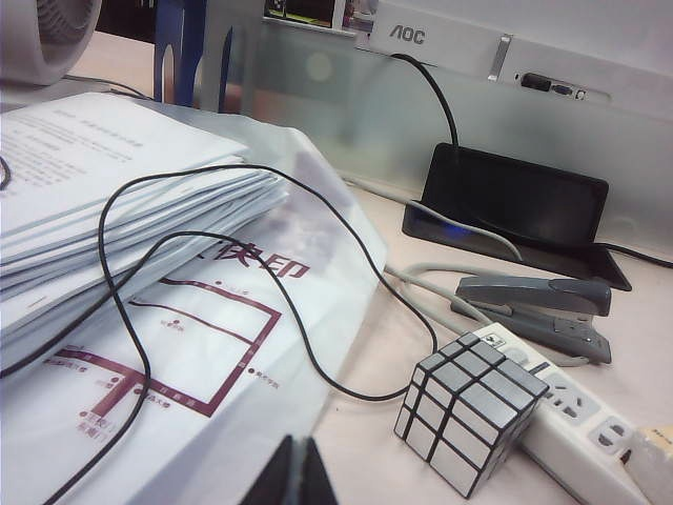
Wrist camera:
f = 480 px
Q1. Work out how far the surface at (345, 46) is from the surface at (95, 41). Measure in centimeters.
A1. 70.4 centimetres or so.

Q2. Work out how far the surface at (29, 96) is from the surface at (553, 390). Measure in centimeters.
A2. 63.7 centimetres or so.

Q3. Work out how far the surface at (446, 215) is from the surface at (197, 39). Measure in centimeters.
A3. 35.3 centimetres or so.

